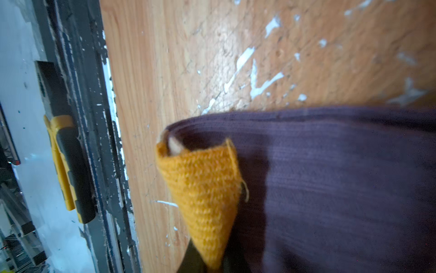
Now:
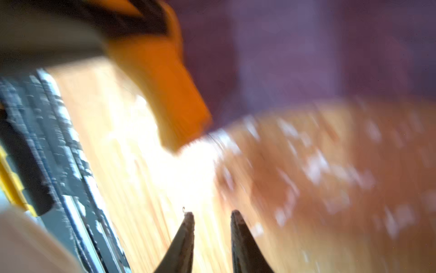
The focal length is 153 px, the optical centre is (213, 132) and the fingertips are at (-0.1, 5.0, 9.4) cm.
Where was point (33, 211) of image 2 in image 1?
[81, 218]
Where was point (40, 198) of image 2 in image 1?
[88, 209]
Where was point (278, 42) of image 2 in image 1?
out of view
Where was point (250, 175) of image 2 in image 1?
out of view
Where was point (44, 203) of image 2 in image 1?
[90, 213]
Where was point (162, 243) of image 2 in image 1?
out of view
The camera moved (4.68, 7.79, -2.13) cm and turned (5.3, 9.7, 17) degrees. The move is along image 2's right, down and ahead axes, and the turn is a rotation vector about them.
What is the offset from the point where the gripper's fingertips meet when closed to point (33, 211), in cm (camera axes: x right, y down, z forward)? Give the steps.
In image 1: (81, 218)
Lens distortion: small
Without the rotation = (81, 218) rotated by (-5.3, -9.7, -17) degrees = (59, 305)
Shift in y = 305 − 211 = 94 px
Pixels from centre = 305 − 132 = 173 px
Depth = (focal length × move down − pixels from centre × move ahead) / shift = (153 × 7.79 − 173 × (-2.13)) / 94 = (1191.87 − (-368.49)) / 94 = 1560.36 / 94 = 16.6 cm
Right of the camera ≈ -19.5 cm
Down from the camera ≈ 8.1 cm
From the fingertips = (right, down, depth) − fingertips = (-19.5, 8.1, 16.6) − (-0.1, 5.0, 9.4) = (-19.4, 3.1, 7.2) cm
Between the fingers? no
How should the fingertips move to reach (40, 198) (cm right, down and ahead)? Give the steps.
In image 1: (88, 209)
Lens distortion: small
Without the rotation = (88, 209) rotated by (-5.3, -9.7, -17) degrees = (66, 290)
Shift in y = 290 − 198 = 92 px
Pixels from centre = 290 − 132 = 158 px
Depth = (focal length × move down − pixels from centre × move ahead) / shift = (153 × 7.79 − 158 × (-2.13)) / 92 = (1191.87 − (-336.54)) / 92 = 1528.41 / 92 = 16.6 cm
Right of the camera ≈ -18.8 cm
Down from the camera ≈ 6.8 cm
From the fingertips = (right, down, depth) − fingertips = (-18.8, 6.8, 16.6) − (-0.1, 5.0, 9.4) = (-18.7, 1.8, 7.2) cm
Between the fingers? no
